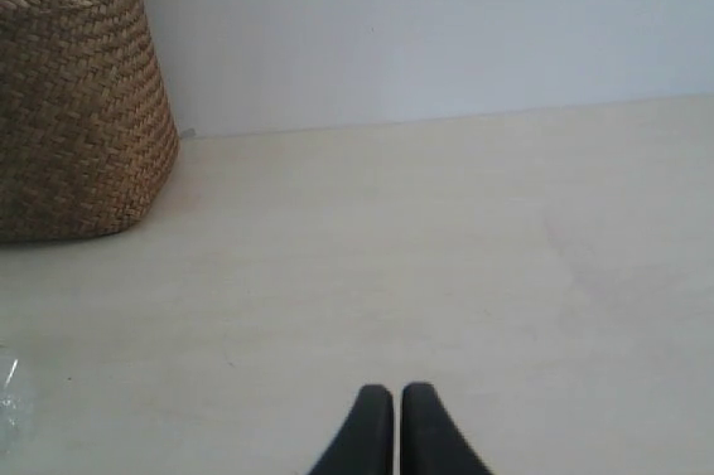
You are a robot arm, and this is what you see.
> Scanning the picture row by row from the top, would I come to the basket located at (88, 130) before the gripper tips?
yes
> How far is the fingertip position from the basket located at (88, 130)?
about 17.3 in
